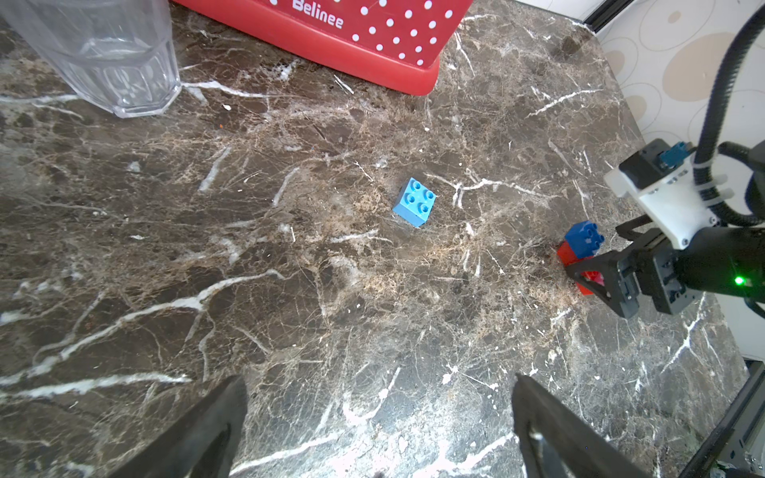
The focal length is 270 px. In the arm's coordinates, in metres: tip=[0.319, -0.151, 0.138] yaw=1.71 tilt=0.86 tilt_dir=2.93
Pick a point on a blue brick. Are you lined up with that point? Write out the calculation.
Blue brick: pixel (415, 201)
Where the gripper would land, going straight down: (317, 361)
Offset right in the image: about 0.081 m
Offset up in the image: about 0.132 m
Image right, in the arm's axes = (cos(yaw), sin(yaw)) = (cos(1.71), sin(1.71)) = (-0.139, 0.990)
Image up, in the arm's axes = (-sin(yaw), cos(yaw)) = (-0.990, -0.139)
Move = offset right * image right + offset up * image up = 0.081 * (-0.139, 0.990) + 0.132 * (-0.990, -0.139) = (-0.142, 0.062) m
New position = tip + move = (0.319, -0.151) + (-0.142, 0.062) = (0.177, -0.089) m
Distance to move = sqrt((-0.142)^2 + 0.062^2) = 0.155 m
Lined up (within 0.02 m)? 0.155 >= 0.02, so no
